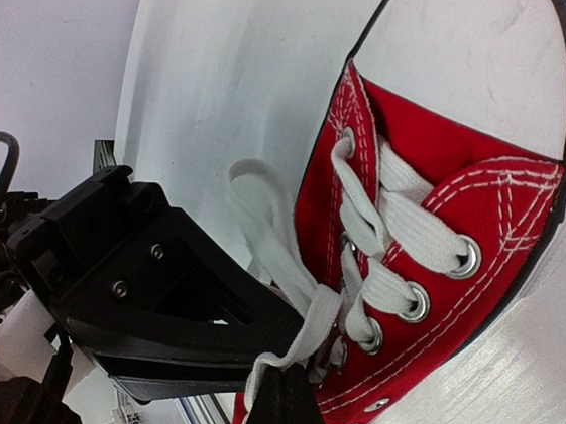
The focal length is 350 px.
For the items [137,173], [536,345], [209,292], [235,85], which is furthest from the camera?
[137,173]

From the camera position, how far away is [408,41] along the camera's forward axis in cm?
7.2

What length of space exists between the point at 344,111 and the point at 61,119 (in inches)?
23.54

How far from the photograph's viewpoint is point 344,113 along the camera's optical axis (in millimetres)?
103

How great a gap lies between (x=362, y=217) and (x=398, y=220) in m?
0.015

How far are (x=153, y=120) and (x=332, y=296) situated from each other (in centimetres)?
34.6

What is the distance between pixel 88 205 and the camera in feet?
0.388

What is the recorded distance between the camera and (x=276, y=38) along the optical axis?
0.596 ft

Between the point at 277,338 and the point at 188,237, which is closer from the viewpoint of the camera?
the point at 277,338

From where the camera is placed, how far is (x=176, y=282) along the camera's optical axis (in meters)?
0.132

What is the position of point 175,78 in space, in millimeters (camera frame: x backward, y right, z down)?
(-313, -106, -131)

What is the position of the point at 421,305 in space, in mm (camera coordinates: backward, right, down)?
(-71, 31, 21)

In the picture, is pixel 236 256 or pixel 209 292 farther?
pixel 236 256

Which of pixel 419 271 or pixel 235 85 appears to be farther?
pixel 235 85

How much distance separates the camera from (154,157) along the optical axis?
0.376 m

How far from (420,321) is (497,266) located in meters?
0.021

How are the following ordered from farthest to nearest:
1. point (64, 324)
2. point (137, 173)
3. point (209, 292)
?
point (137, 173)
point (209, 292)
point (64, 324)

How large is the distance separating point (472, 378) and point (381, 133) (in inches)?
3.71

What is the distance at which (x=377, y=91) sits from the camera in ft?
0.278

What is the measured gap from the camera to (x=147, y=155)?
1.305ft

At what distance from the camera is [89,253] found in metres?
0.117

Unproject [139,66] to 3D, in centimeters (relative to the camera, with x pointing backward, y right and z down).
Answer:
(-43.1, -20.2, -20.2)

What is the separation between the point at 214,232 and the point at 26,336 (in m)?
0.164
